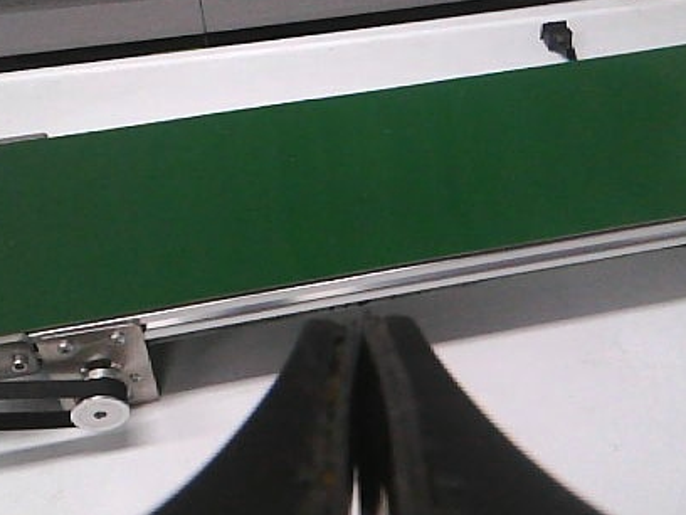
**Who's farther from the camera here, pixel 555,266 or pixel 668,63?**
pixel 668,63

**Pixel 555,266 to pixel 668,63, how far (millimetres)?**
185

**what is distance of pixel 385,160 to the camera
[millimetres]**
477

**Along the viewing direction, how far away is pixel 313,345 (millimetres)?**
107

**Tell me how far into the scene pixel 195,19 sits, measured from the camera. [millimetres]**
666

